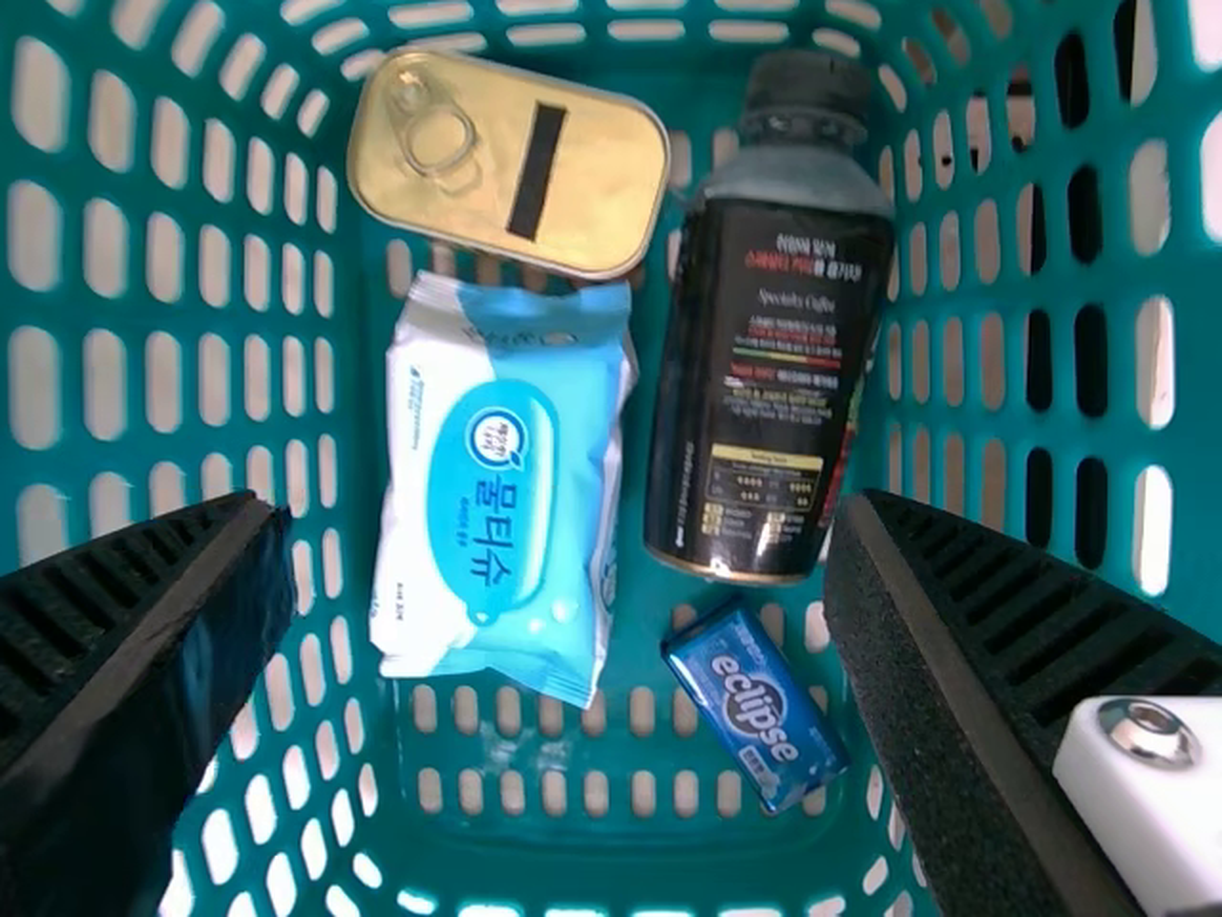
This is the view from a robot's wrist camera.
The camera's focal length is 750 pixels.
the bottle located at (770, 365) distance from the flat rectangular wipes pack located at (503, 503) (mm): 97
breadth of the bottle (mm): 63
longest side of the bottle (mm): 169
